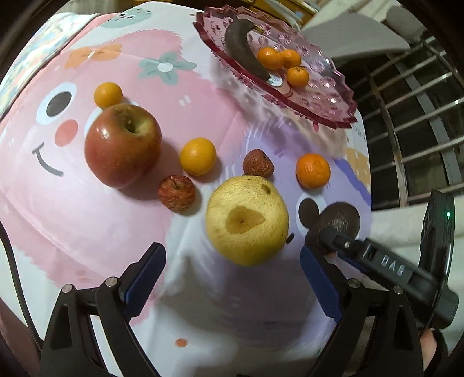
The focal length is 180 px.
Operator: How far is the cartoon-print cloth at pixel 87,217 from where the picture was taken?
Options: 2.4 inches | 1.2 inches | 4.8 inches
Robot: 4.8 inches
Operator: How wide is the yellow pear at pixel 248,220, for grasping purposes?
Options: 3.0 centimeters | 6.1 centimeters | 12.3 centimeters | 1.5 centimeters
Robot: 6.1 centimeters
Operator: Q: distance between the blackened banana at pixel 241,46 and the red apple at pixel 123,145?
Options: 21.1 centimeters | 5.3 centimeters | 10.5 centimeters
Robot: 21.1 centimeters
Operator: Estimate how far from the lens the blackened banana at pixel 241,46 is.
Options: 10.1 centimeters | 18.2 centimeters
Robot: 18.2 centimeters
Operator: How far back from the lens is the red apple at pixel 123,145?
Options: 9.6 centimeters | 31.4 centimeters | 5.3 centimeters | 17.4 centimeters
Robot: 9.6 centimeters
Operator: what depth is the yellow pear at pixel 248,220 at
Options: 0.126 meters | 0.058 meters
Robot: 0.126 meters
